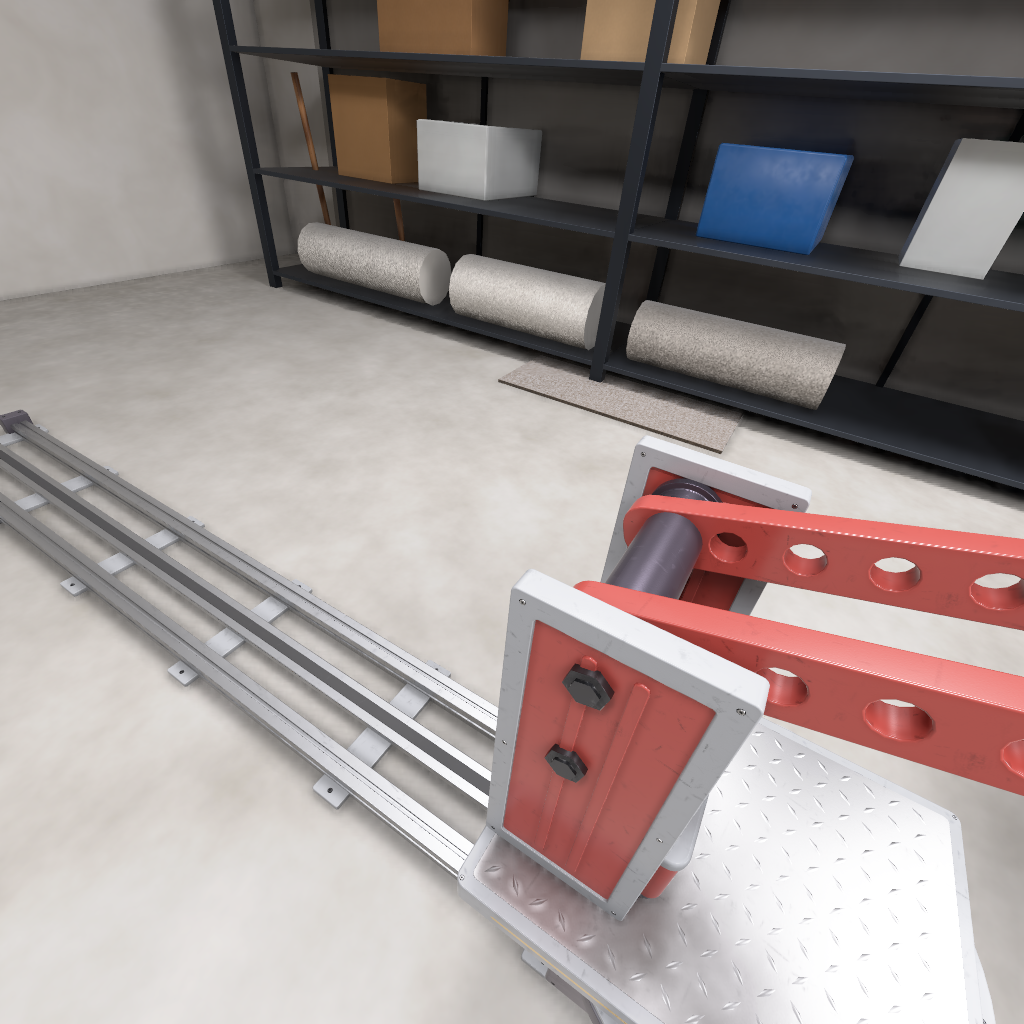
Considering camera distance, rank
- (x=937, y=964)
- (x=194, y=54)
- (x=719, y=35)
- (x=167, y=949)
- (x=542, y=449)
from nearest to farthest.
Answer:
(x=937, y=964) < (x=167, y=949) < (x=542, y=449) < (x=719, y=35) < (x=194, y=54)

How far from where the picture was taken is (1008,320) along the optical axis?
6.594 ft

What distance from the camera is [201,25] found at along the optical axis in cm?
290.8

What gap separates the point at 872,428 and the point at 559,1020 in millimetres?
2103

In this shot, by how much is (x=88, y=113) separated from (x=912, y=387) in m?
4.287

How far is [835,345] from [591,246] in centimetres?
136.0

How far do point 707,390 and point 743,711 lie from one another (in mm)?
2061

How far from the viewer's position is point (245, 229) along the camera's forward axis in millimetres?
3537

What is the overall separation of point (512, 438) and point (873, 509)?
125.0 cm

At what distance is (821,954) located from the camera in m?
0.522

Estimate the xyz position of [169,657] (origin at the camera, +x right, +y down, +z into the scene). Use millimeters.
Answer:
(-710, 302, 1054)

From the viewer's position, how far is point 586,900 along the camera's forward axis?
543mm

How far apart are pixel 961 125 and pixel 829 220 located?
0.450m

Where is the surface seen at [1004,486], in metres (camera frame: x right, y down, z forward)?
(1.830, -0.095, 1.889)

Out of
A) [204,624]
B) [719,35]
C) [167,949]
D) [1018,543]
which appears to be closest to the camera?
[1018,543]

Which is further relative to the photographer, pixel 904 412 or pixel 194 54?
pixel 194 54

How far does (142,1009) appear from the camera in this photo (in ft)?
2.129

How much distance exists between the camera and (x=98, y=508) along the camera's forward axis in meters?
1.405

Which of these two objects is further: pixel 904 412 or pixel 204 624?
pixel 904 412

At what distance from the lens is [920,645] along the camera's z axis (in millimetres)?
1237

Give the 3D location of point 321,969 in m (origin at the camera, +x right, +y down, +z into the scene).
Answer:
(-0.259, 0.623, 0.692)

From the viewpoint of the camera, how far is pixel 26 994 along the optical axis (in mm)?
652

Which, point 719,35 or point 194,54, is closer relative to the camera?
point 719,35
